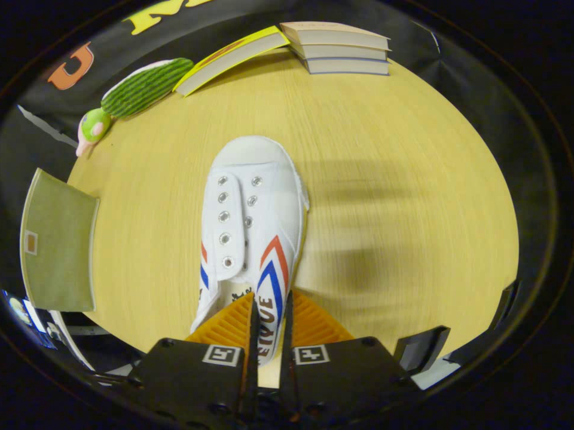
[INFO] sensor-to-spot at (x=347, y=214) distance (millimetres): 174
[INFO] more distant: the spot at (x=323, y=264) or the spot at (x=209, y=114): spot at (x=209, y=114)
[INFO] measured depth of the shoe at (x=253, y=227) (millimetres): 138
